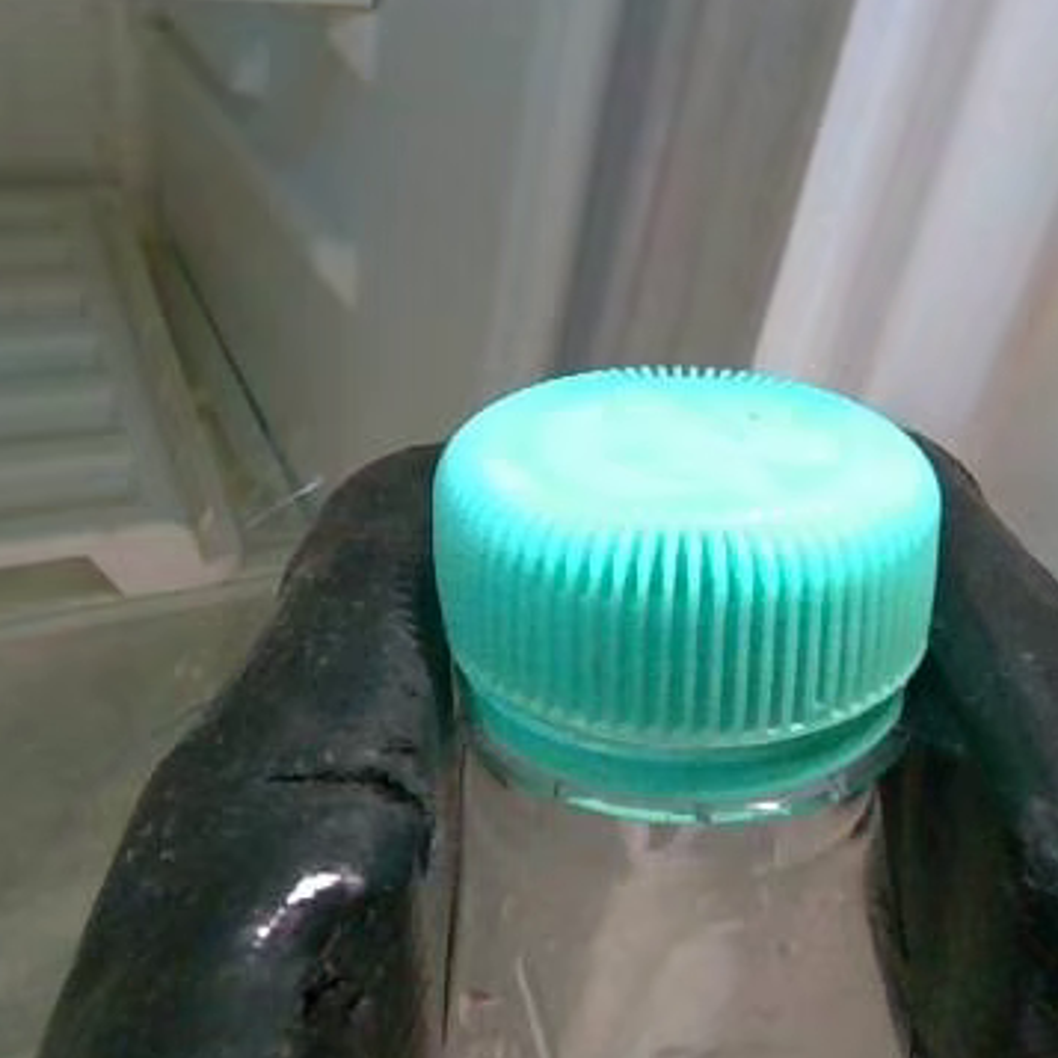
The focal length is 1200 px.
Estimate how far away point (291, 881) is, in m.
0.056
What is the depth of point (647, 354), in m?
0.212
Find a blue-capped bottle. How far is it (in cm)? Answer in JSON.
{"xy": [689, 555], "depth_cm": 6.2}
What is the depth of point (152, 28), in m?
0.459
